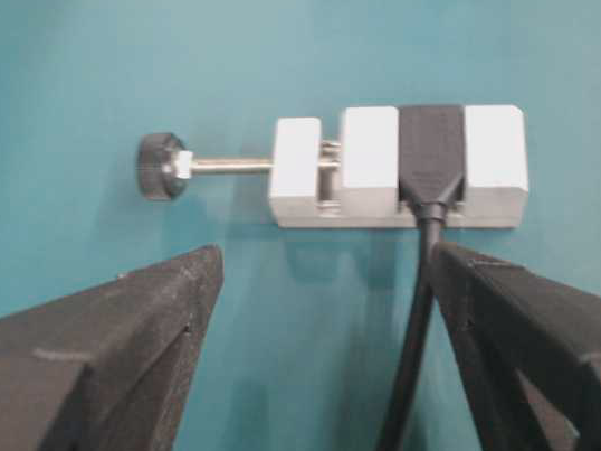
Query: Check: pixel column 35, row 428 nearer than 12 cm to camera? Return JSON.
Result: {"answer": true}
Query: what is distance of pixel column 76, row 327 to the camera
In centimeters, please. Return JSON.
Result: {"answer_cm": 10.4}
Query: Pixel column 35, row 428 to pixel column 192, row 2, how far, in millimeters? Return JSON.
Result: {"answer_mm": 193}
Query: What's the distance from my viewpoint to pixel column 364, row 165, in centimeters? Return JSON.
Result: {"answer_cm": 18.2}
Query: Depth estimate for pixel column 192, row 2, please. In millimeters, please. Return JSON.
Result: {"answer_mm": 251}
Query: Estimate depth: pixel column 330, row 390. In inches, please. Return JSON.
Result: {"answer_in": 7.0}
